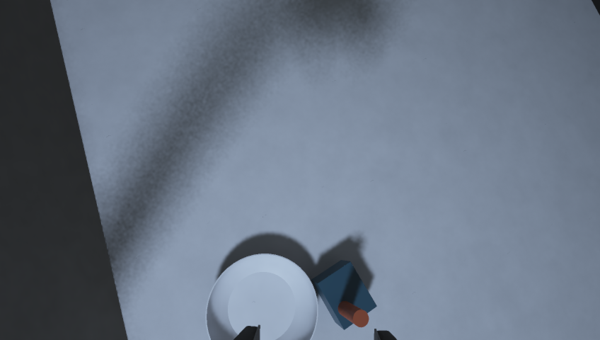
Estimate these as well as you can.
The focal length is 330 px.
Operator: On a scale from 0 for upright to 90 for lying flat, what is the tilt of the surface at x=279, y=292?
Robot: 90 deg
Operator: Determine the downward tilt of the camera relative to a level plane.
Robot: 74 deg
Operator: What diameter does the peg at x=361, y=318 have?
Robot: 20 mm
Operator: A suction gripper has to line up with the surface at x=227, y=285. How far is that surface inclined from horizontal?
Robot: 36 deg
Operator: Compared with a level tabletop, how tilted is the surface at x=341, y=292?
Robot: 0 deg
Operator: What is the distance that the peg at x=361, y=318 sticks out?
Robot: 68 mm
